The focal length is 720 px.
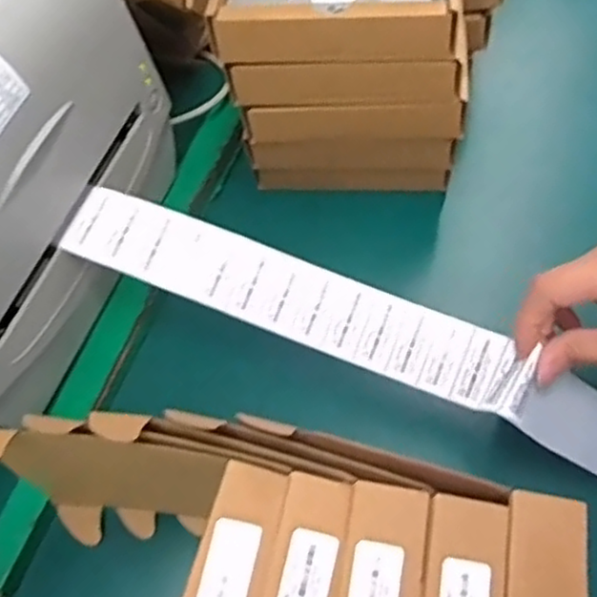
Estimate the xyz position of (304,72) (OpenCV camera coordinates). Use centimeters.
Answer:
(0.4, -12.6, 40.8)

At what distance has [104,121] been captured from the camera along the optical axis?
0.391 metres

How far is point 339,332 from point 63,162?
0.541 ft

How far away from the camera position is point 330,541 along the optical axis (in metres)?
0.253

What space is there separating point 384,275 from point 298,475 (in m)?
0.272

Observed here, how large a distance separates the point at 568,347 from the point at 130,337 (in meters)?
0.250

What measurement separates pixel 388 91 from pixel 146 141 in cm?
14.3

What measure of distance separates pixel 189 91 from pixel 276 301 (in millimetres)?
242

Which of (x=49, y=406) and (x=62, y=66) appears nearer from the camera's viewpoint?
(x=62, y=66)

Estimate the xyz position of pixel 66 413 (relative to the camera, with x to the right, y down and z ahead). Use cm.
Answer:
(-12.8, 6.4, 40.2)

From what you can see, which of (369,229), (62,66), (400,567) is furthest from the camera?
(369,229)

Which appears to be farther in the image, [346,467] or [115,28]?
[115,28]

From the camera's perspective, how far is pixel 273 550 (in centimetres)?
25.4

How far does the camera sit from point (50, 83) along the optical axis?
352 millimetres

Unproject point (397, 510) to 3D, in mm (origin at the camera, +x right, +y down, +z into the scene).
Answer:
(35, 76, 253)

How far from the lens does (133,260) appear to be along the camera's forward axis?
377mm

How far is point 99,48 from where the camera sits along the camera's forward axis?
37.6 cm

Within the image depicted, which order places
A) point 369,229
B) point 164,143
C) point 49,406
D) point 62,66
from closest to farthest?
point 62,66 < point 49,406 < point 164,143 < point 369,229

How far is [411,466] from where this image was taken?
0.263m

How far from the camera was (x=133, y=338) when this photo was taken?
0.438m

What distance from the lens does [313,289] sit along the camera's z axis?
1.265ft

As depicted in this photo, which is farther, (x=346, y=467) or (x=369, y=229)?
(x=369, y=229)

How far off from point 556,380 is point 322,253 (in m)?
0.202
